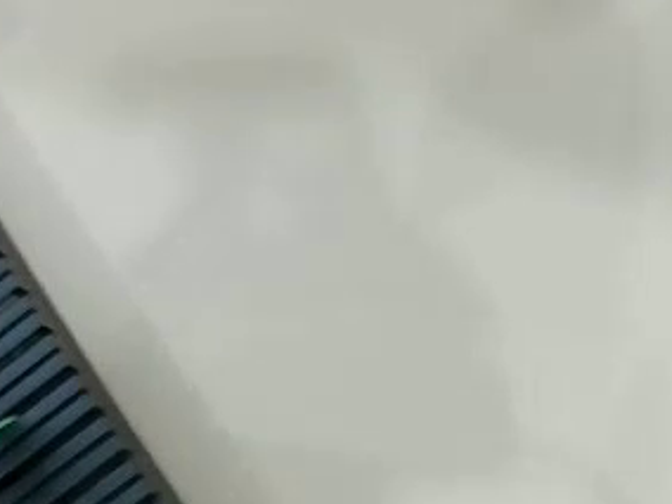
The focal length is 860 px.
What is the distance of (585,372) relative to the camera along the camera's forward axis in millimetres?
264

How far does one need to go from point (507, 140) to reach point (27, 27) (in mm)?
183

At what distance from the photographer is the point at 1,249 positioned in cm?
26.8

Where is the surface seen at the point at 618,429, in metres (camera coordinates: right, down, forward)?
(0.091, 0.055, 0.259)

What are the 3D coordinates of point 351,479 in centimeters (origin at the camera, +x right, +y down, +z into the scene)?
(0.5, 7.1, 26.2)

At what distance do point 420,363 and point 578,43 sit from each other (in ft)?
0.414

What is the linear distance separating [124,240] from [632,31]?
193 mm

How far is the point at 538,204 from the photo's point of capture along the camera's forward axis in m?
0.278

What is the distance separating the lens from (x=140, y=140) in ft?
0.960

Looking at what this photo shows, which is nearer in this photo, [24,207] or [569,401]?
[569,401]

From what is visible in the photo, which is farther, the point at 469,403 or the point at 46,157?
the point at 46,157

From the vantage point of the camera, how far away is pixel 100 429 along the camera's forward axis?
25.1 cm

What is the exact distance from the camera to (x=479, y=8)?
0.296m

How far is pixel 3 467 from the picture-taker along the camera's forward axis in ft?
0.816

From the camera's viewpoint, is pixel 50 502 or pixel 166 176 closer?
pixel 50 502

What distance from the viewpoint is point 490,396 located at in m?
0.265

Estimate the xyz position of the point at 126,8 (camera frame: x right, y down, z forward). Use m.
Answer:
(-0.077, -0.092, 0.306)

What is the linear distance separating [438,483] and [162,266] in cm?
11.5

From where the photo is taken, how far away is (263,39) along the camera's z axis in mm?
298

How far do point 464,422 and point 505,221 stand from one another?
6.7 centimetres
